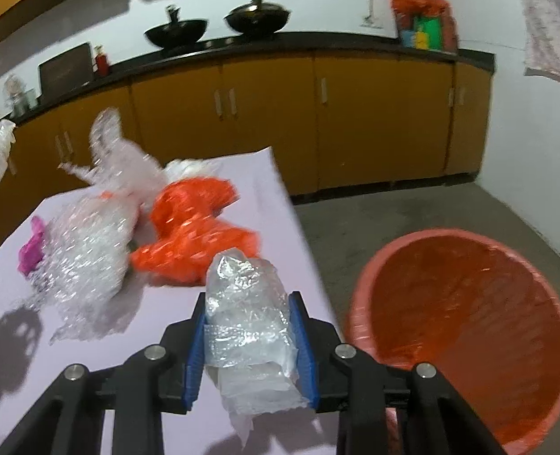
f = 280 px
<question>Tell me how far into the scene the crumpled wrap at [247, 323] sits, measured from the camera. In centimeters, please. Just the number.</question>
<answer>9.6</answer>
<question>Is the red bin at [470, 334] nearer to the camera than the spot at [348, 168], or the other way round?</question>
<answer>red bin at [470, 334]</answer>
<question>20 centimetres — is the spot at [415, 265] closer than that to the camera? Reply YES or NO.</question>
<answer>NO.</answer>
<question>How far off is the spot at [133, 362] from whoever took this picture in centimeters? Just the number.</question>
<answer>6.4</answer>
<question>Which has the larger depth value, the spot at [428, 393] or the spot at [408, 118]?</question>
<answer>spot at [408, 118]</answer>
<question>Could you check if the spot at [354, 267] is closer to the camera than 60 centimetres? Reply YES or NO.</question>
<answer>NO.</answer>
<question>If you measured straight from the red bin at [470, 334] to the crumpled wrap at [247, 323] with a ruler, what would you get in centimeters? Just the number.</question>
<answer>39.7</answer>
